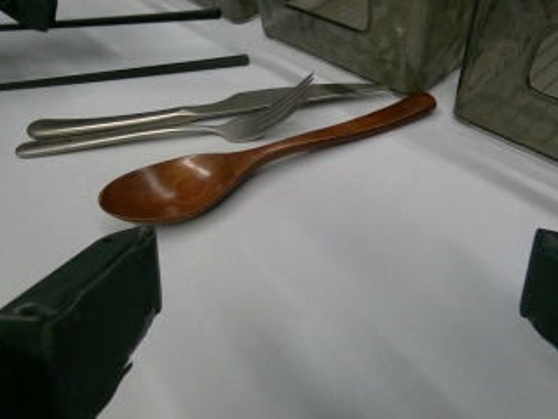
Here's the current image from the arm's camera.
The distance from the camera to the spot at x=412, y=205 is 17cm.
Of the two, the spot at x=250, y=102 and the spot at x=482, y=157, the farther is the spot at x=250, y=102.
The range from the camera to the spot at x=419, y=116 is 21cm.
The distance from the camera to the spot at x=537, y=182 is 17cm.
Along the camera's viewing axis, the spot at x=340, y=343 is 14cm out.
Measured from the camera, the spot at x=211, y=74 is 28cm away.
